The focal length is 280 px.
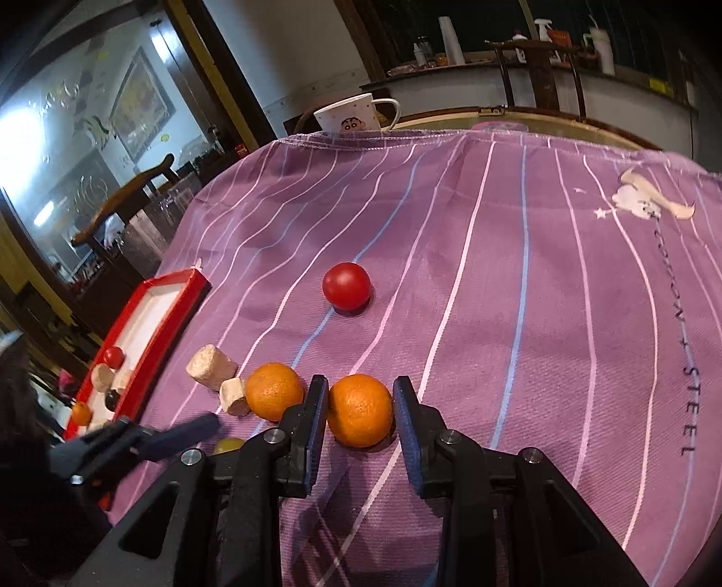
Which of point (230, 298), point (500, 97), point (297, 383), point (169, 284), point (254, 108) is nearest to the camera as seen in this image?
point (297, 383)

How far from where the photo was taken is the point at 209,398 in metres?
0.18

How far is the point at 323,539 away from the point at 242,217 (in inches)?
15.09

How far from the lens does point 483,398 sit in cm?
11.9

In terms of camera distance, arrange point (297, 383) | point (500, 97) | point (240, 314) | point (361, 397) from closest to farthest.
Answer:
point (361, 397) < point (297, 383) < point (240, 314) < point (500, 97)

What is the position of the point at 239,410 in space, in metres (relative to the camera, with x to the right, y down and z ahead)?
(-0.074, 0.063, 0.157)

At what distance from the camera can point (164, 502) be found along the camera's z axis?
0.151 ft

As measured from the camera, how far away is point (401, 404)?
9.9 cm

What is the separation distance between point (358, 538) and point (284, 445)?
0.228 feet

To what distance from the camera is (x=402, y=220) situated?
233 millimetres

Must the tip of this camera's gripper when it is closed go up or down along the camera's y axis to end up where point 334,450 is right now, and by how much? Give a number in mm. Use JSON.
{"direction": "down", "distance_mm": 35}

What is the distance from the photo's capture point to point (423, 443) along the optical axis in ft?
0.25

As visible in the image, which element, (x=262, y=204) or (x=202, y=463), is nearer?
(x=202, y=463)

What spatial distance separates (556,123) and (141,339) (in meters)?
0.84

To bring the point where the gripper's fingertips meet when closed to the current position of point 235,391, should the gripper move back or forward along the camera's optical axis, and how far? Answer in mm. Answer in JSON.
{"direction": "forward", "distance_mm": 25}

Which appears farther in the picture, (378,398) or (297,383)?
(297,383)

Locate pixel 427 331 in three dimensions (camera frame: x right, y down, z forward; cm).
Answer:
(4.0, 1.1, 15.5)

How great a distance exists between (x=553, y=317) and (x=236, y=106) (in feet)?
6.25

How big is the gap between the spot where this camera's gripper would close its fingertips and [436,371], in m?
0.04

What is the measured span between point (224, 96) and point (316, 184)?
4.961ft

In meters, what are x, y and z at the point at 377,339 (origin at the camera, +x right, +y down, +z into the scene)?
(0.013, 0.017, 0.166)

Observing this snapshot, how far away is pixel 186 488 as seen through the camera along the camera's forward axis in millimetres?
51

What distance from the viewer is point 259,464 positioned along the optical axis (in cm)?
6.5

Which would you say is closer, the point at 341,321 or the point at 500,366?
the point at 500,366

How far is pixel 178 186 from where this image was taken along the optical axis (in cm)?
50.4

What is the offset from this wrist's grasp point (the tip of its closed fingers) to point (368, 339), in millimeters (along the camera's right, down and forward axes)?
(6, -19, 39)

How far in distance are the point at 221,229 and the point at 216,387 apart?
0.930 feet
